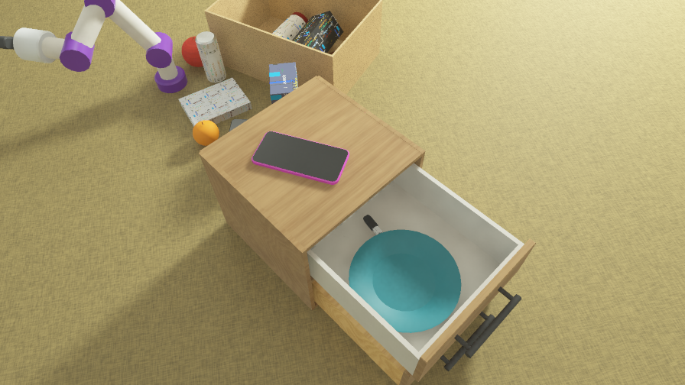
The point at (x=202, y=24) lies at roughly 1.46 meters from the camera.
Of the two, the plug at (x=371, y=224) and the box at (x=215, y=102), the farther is the box.
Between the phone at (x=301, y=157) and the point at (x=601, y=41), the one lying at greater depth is the point at (x=601, y=41).
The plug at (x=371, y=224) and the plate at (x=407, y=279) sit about 0.12 meters from each other.
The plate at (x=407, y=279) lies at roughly 0.82 meters from the camera.
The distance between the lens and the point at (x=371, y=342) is 0.80 meters.
